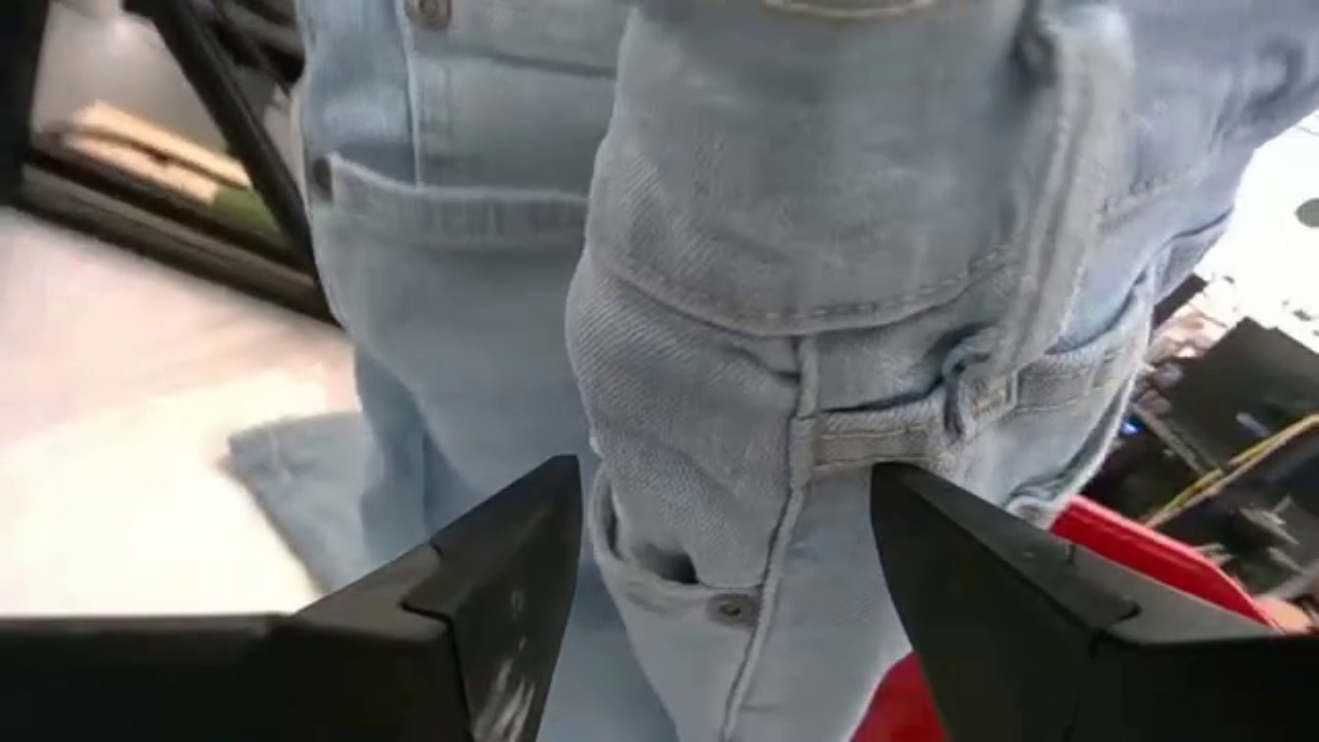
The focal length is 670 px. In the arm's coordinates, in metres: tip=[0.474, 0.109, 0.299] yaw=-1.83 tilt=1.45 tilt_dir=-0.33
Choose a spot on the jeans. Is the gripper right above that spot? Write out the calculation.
Jeans: pixel (909, 184)
Going straight down, the gripper lands at: (729, 487)
Offset right in the picture ~ -0.007 m (measured in the arm's xy plane; from this camera angle, the point appears right of the landing spot)
Offset up in the picture ~ 0.003 m
Picture right, in the arm's axes = (cos(yaw), sin(yaw)) = (cos(-1.83), sin(-1.83)) = (-0.256, -0.967)
Picture up, in the arm's axes = (-sin(yaw), cos(yaw)) = (0.967, -0.256)
Move = offset right * picture right + offset up * picture up = -0.007 * (-0.256, -0.967) + 0.003 * (0.967, -0.256) = (0.005, 0.006) m
Target = tip + move = (0.474, 0.109) + (0.005, 0.006) = (0.479, 0.115) m
Distance to move = sqrt(0.005**2 + 0.006**2) = 0.008 m
Lined up (within 0.02 m)? 0.008 < 0.02, so yes
